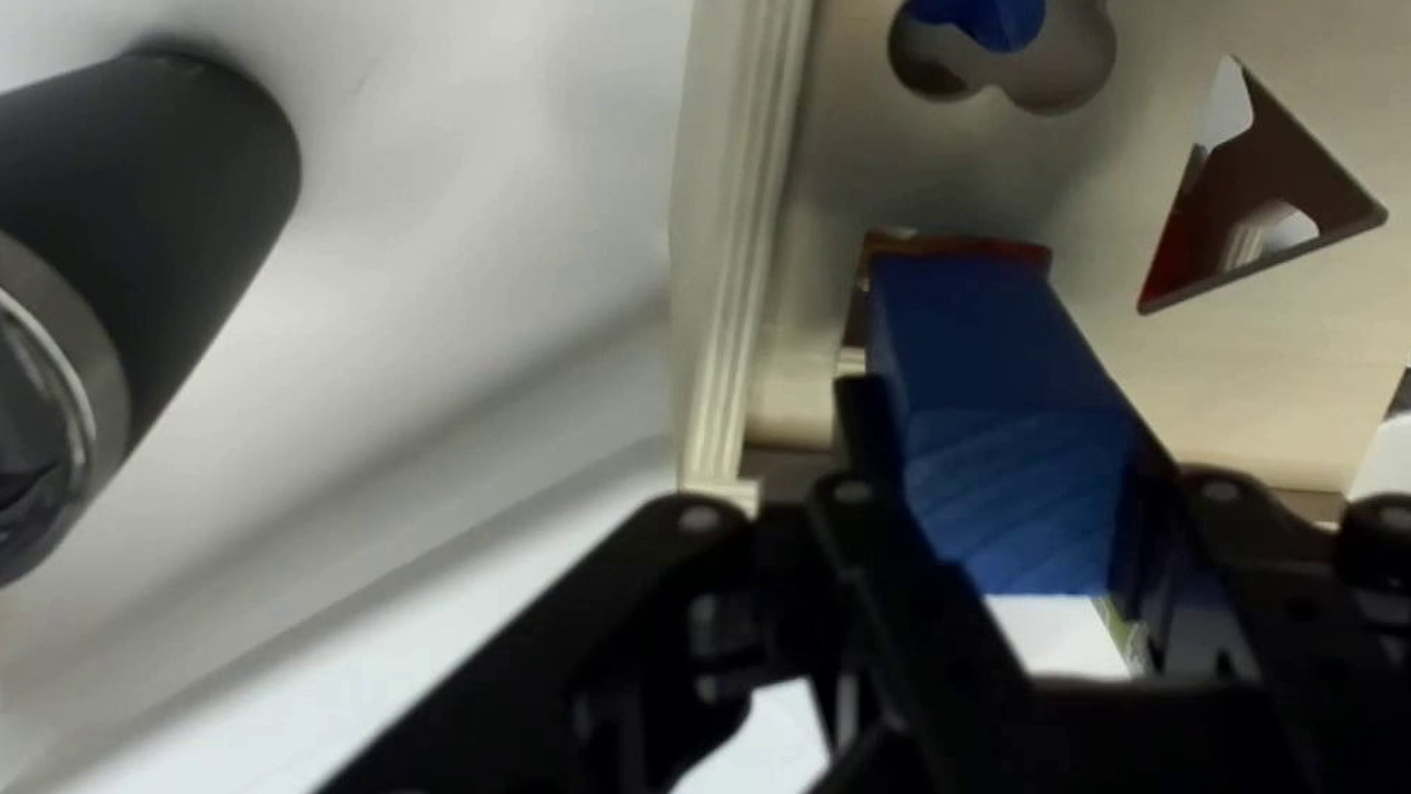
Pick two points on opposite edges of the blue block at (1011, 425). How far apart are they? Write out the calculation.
Physical span ≈ 3.2 cm
Edge pixels: (897, 425), (1136, 425)
Span in pixels = 1136 - 897 = 239 px
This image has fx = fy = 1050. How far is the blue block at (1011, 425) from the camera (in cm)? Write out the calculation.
Distance = focal length × physical span / span in pixels = 1050 × 3.2 / 239 = 14.1 cm
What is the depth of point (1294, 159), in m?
0.205
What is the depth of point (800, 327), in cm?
19.9
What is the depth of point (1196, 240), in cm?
21.4
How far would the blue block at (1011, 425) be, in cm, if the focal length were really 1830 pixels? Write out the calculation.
Distance = focal length × physical span / span in pixels = 1830 × 3.2 / 239 = 24.5 cm
